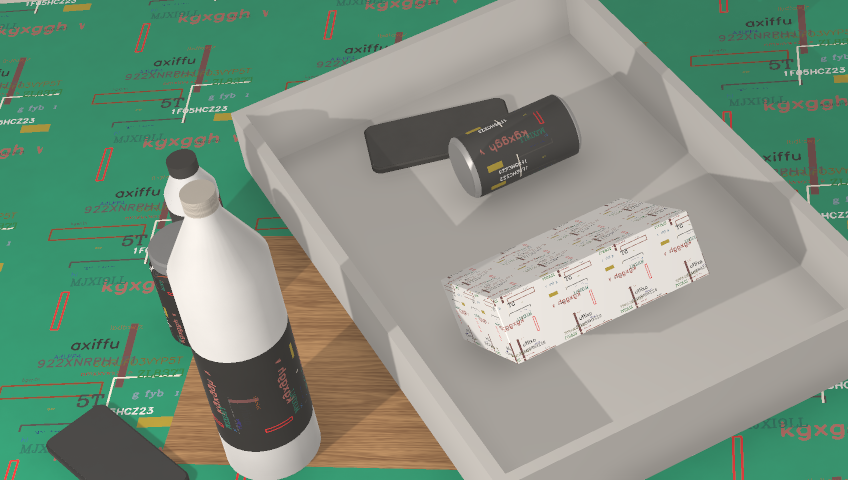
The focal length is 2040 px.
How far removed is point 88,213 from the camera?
214.1cm

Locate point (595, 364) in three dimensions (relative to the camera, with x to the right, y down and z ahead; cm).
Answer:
(15.7, 11.4, 187.0)

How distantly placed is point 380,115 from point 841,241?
0.563 metres

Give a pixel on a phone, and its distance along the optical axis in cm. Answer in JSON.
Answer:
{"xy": [425, 134], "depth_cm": 213.5}

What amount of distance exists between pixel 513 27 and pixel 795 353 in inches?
23.20

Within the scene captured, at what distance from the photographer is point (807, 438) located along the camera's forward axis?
1.772 meters

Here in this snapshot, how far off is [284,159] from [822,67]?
1.880 feet

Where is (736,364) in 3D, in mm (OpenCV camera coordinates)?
(268, 107, 1747)

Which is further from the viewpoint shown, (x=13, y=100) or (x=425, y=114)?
(x=13, y=100)

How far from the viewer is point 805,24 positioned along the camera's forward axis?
2.191 metres

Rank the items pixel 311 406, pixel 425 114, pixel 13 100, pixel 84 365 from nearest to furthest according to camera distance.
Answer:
pixel 311 406
pixel 84 365
pixel 425 114
pixel 13 100

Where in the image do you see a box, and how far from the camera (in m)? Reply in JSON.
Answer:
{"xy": [574, 278], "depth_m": 1.782}

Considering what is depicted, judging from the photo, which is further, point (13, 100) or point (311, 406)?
point (13, 100)

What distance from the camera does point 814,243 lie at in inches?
73.78

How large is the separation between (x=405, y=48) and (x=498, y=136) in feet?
0.590

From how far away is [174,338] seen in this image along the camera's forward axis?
197.4 cm

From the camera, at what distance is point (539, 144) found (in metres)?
2.034

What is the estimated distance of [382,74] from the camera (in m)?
2.152

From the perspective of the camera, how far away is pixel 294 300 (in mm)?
1996
